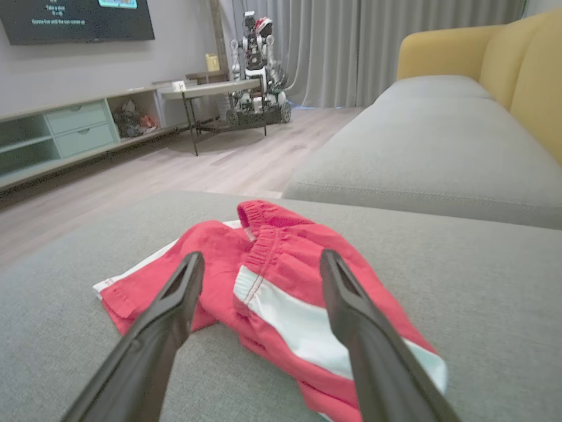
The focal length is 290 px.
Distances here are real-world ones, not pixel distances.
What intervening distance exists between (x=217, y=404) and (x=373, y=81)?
3.792 metres

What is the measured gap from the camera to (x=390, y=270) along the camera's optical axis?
0.279 m

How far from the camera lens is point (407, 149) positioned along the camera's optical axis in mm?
683

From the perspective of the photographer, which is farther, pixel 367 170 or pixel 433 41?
pixel 433 41

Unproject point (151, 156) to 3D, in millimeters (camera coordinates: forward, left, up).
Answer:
(2327, 1055, 442)

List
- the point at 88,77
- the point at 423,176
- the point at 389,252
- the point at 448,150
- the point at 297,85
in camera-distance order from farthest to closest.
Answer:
the point at 297,85 > the point at 88,77 > the point at 448,150 > the point at 423,176 > the point at 389,252

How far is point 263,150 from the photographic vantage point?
7.201 feet

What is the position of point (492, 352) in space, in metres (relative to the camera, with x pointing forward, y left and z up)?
(0.195, -0.142, -0.095)

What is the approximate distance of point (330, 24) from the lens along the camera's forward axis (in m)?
3.411

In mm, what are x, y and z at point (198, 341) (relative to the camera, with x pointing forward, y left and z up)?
(222, 67, -106)

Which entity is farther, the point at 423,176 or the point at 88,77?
the point at 88,77

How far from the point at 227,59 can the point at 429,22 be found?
2057 mm

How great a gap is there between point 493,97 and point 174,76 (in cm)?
261.7

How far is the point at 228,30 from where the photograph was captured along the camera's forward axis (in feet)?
11.393

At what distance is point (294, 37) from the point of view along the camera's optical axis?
11.905 feet

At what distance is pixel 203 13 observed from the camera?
3.183 metres

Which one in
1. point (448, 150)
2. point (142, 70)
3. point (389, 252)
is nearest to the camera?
point (389, 252)

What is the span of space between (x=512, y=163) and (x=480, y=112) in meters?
0.486

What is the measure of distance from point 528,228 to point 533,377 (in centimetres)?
22.9

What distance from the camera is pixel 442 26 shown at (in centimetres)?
300.5

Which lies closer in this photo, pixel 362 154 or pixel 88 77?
pixel 362 154

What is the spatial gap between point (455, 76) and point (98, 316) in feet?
8.759

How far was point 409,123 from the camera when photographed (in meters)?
0.884
